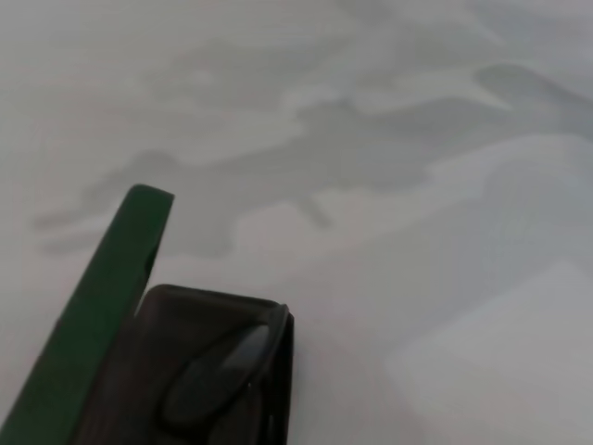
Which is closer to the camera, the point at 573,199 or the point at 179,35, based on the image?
the point at 573,199

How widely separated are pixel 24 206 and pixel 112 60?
0.155 m

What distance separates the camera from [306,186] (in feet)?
1.100

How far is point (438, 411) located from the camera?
241mm

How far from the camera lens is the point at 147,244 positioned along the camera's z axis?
29.1 cm

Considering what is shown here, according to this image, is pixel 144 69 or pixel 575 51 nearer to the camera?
pixel 144 69

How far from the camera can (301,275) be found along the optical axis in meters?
0.287

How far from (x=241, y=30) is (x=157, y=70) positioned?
0.299ft

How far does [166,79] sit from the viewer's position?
0.403 m

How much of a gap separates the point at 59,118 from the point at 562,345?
0.315m

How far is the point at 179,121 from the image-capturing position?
0.370 meters

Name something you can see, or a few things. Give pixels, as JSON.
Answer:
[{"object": "black glasses", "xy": [220, 369]}]

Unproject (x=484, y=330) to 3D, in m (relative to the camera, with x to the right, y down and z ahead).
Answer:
(0.093, 0.051, 0.273)

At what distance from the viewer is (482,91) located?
16.92 inches

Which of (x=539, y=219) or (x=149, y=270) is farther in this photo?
(x=539, y=219)

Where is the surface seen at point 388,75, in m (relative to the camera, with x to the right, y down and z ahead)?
(0.075, -0.115, 0.435)

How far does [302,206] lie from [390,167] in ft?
0.229

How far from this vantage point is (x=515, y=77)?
17.64 inches
